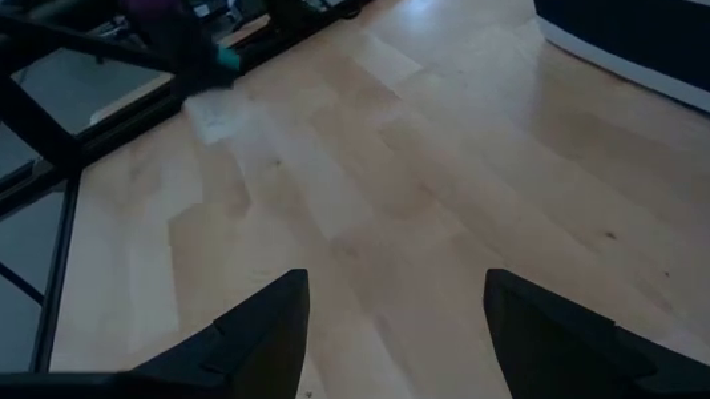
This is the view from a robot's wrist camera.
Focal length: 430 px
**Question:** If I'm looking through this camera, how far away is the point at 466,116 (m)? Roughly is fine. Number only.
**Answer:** 0.37

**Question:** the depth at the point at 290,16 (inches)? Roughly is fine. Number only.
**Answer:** 24

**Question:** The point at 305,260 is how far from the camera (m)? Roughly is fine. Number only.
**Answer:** 0.33

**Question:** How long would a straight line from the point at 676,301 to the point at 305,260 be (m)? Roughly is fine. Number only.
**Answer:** 0.23

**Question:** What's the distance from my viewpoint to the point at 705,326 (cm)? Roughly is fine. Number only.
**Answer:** 20

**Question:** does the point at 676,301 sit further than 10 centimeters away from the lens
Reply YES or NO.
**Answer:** YES

